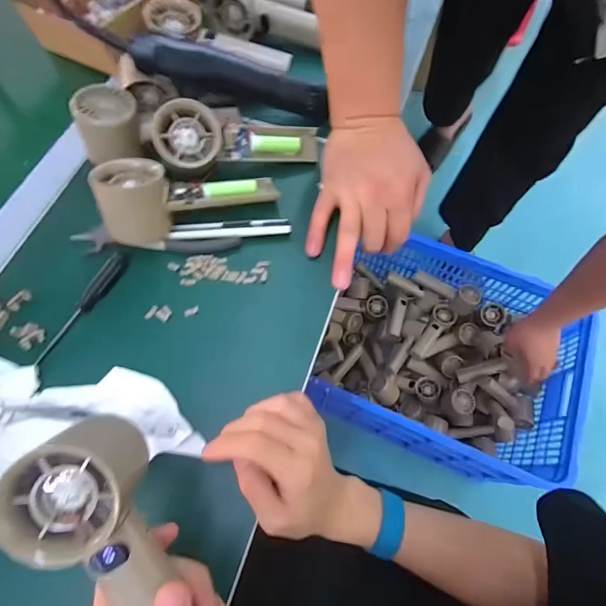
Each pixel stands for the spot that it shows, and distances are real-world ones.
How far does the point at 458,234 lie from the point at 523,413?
1.650ft

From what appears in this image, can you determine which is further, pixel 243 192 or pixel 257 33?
pixel 257 33

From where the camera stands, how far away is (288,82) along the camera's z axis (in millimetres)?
369

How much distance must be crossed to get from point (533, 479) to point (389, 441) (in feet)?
1.100

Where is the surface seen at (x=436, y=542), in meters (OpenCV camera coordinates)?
(0.112, 0.201, 0.311)

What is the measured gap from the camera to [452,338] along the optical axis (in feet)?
2.913

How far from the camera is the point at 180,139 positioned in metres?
0.338

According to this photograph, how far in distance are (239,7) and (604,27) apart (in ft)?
1.536

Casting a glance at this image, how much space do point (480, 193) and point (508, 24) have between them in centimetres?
33.7

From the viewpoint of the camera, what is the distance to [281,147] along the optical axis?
0.375 meters

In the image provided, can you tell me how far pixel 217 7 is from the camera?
1.420 feet

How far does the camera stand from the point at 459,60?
0.922 m

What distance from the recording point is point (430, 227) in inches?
52.10

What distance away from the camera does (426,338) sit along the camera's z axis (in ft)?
2.886

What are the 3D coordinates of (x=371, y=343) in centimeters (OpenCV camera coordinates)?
(17.9, 10.5, 97.1)

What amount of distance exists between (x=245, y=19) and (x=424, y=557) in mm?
585

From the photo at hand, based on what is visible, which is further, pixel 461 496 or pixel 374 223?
pixel 461 496

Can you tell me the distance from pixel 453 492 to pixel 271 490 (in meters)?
0.748

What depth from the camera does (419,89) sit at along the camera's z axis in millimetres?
1120

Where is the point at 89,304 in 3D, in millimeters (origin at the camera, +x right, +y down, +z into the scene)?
(-184, 1, 320)

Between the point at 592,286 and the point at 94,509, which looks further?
the point at 592,286

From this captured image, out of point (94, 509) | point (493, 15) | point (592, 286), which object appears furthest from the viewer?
point (493, 15)

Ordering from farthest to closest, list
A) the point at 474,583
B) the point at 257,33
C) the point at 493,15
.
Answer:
the point at 493,15, the point at 257,33, the point at 474,583
